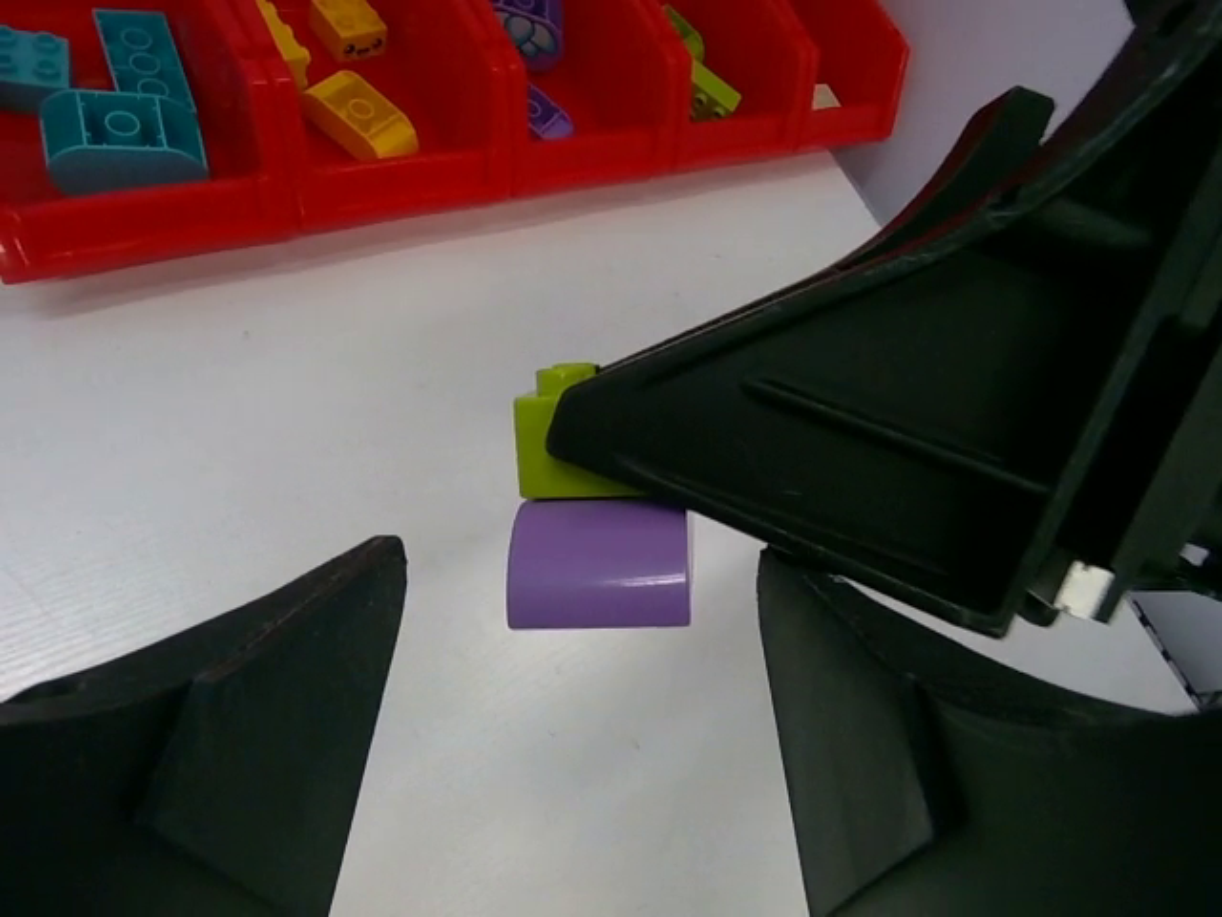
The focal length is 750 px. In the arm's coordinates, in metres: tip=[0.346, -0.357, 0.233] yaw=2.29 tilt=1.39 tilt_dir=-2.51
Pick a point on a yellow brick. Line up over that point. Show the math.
Yellow brick: at (358, 42)
Going straight down, the gripper lands at: (576, 554)
Error right in the picture ≈ -0.076 m
Error up in the picture ≈ 0.361 m
Picture right, in the arm's axes = (cos(yaw), sin(yaw)) = (cos(2.29), sin(2.29)) = (-0.659, 0.752)
Picture up, in the arm's axes = (-sin(yaw), cos(yaw)) = (-0.752, -0.659)
Move = error right * picture right + error up * picture up = -0.076 * (-0.659, 0.752) + 0.361 * (-0.752, -0.659) = (-0.221, -0.295) m
Goal = tip + move = (0.346, -0.357) + (-0.221, -0.295) = (0.125, -0.652) m
Distance to move = sqrt((-0.221)^2 + (-0.295)^2) = 0.369 m
Lined up before moving (within 0.02 m)? 0.369 >= 0.02, so no
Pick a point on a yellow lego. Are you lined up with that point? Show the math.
Yellow lego: at (346, 106)
Going straight down, the gripper lands at: (576, 554)
Error right in the picture ≈ -0.073 m
Error up in the picture ≈ 0.308 m
Picture right, in the arm's axes = (cos(yaw), sin(yaw)) = (cos(2.29), sin(2.29)) = (-0.659, 0.752)
Picture up, in the arm's axes = (-sin(yaw), cos(yaw)) = (-0.752, -0.659)
Move = error right * picture right + error up * picture up = -0.073 * (-0.659, 0.752) + 0.308 * (-0.752, -0.659) = (-0.184, -0.258) m
Goal = tip + move = (0.346, -0.357) + (-0.184, -0.258) = (0.162, -0.615) m
Distance to move = sqrt((-0.184)^2 + (-0.258)^2) = 0.317 m
Lined up (within 0.02 m)? 0.317 >= 0.02, so no
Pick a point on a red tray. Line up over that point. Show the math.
Red tray: at (281, 182)
Going straight down, the gripper lands at: (576, 554)
Error right in the picture ≈ -0.090 m
Error up in the picture ≈ 0.219 m
Picture right, in the arm's axes = (cos(yaw), sin(yaw)) = (cos(2.29), sin(2.29)) = (-0.659, 0.752)
Picture up, in the arm's axes = (-sin(yaw), cos(yaw)) = (-0.752, -0.659)
Move = error right * picture right + error up * picture up = -0.090 * (-0.659, 0.752) + 0.219 * (-0.752, -0.659) = (-0.105, -0.212) m
Goal = tip + move = (0.346, -0.357) + (-0.105, -0.212) = (0.241, -0.569) m
Distance to move = sqrt((-0.105)^2 + (-0.212)^2) = 0.237 m
Lined up before moving (within 0.02 m)? 0.237 >= 0.02, so no
